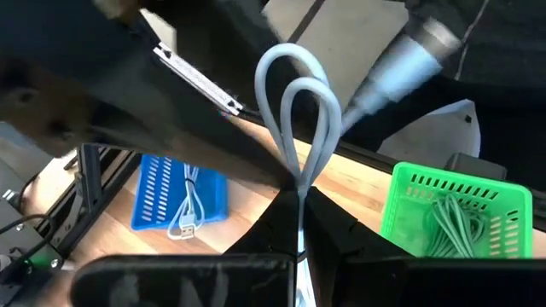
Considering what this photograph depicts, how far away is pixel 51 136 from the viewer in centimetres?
9.4

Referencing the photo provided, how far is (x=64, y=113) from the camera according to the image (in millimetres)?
88

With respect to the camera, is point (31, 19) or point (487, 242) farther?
point (487, 242)

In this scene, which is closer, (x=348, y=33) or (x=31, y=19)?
(x=31, y=19)

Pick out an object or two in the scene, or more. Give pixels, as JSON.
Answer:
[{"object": "looped grey USB cable", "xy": [298, 111]}]

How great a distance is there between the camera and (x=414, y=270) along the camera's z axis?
0.114ft

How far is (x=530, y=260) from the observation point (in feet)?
0.119

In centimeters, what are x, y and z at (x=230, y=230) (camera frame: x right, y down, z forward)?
(-5.7, 9.7, 35.7)

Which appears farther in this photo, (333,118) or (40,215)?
(40,215)

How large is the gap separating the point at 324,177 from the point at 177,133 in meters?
0.293

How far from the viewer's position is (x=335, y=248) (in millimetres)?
64

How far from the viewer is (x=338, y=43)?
1.671 meters

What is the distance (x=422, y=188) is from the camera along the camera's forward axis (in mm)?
292

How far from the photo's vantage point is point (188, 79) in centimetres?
42.1

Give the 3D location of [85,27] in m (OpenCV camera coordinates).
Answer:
(-0.048, -0.032, 0.069)

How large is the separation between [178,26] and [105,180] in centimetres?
40.4

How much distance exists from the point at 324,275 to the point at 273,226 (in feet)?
0.063

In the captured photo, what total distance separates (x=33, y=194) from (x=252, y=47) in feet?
1.857
